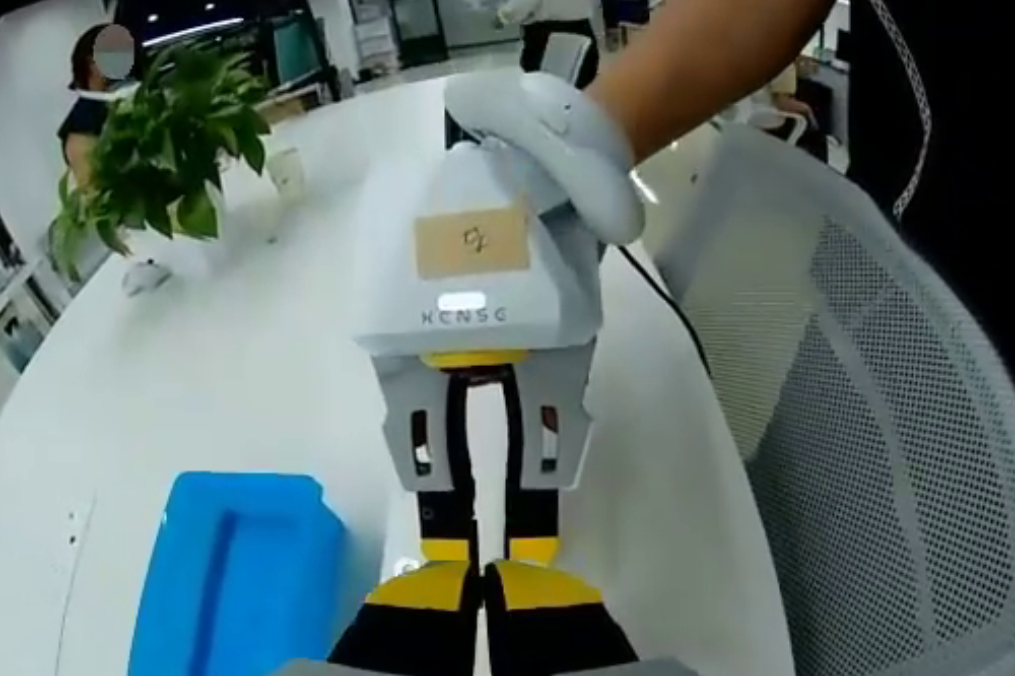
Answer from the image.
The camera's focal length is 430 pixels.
How long is the tan label from one end to the other? Use centimeters. Number only.
2.4

How far from the camera would you say the potted plant is? Use centimeters. Number only.
38.4

Now determine: the tan label or the blue container, which is farther from the camera?
blue container

